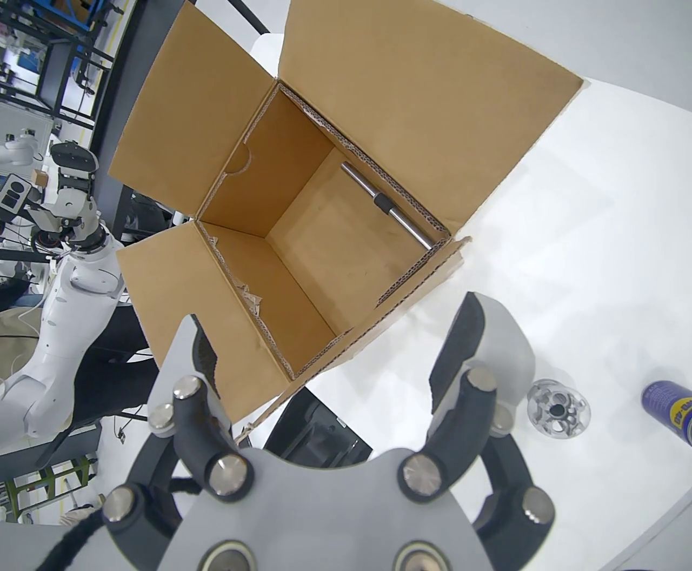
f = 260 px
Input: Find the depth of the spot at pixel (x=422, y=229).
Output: 35.1 cm
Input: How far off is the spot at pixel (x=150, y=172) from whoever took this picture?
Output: 34.5 cm
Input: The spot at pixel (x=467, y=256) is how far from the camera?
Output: 35.4 cm
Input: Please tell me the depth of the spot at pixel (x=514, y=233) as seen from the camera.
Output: 32.4 cm
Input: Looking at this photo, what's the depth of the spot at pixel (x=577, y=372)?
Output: 29.0 cm
